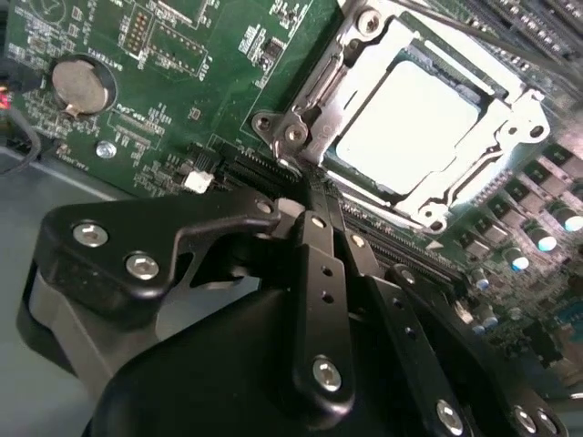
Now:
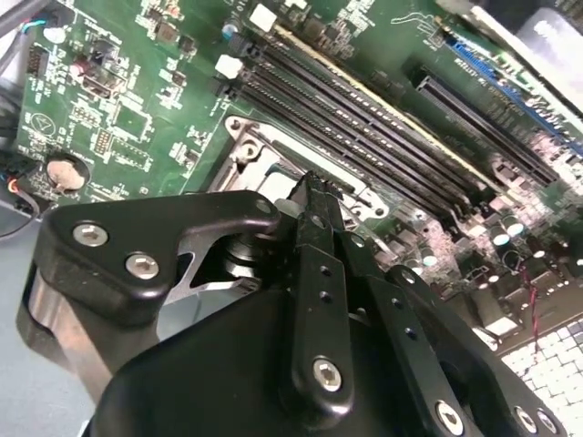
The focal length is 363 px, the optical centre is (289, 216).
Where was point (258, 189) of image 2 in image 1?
[373, 95]
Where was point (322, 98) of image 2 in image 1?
out of view
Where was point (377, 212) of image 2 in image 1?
[533, 132]
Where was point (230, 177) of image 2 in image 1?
[333, 77]
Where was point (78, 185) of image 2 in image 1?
[99, 105]
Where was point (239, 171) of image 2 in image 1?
[347, 65]
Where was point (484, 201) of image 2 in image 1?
out of view
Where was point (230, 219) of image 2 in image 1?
on the gripper
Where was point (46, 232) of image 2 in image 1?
on the gripper
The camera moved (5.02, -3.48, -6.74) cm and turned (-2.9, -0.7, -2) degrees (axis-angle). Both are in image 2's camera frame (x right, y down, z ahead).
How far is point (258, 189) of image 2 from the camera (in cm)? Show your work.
In image 1: (373, 95)
Lens distortion: small
Corrected for the turn = (373, 95) rotated by (2.9, 0.7, 2) degrees = (384, 77)
Disparity in x = 384 − 258 = 126 px
Pixels from centre = 384 − 289 = 95 px
Depth = (focal length × move right − pixels from centre × move ahead) / disparity = (363 × 5.02 − 95 × (-6.74)) / 126 = (1822.26 − (-640.3)) / 126 = 2462.56 / 126 = 19.5 cm
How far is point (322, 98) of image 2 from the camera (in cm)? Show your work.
In image 1: out of view, so can't triangulate
Depth ≈ 16.9 cm
